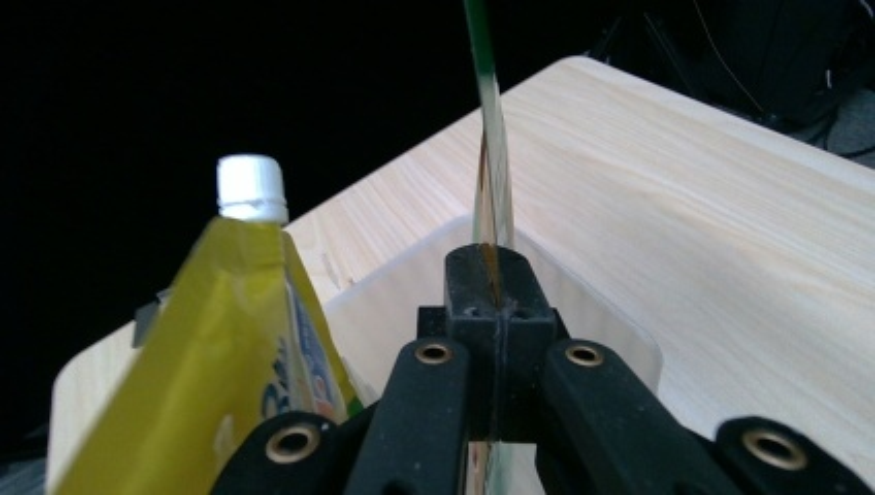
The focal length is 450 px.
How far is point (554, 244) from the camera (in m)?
0.342
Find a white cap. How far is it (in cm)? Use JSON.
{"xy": [250, 186], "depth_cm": 14.2}
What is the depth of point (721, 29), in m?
1.101
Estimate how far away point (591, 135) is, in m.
0.406
